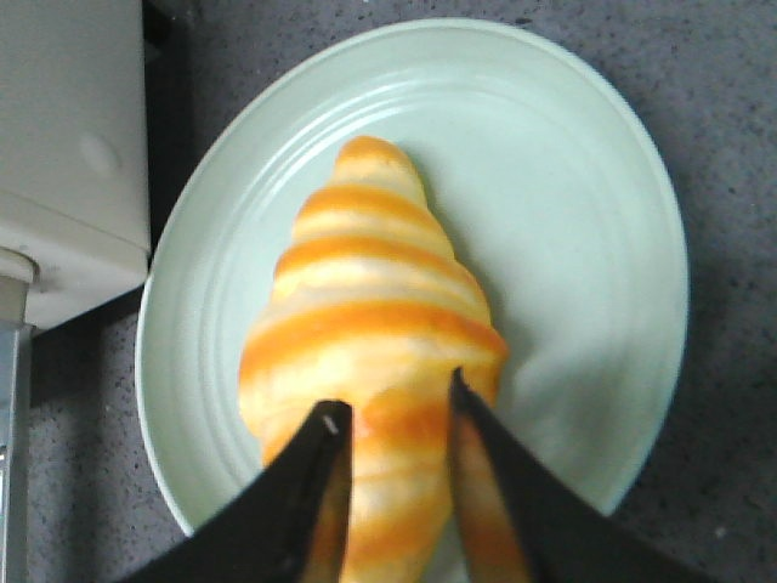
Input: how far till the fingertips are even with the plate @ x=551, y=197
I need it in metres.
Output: about 0.096 m
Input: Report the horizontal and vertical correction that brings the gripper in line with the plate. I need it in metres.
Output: 0.051 m to the right, then 0.026 m up
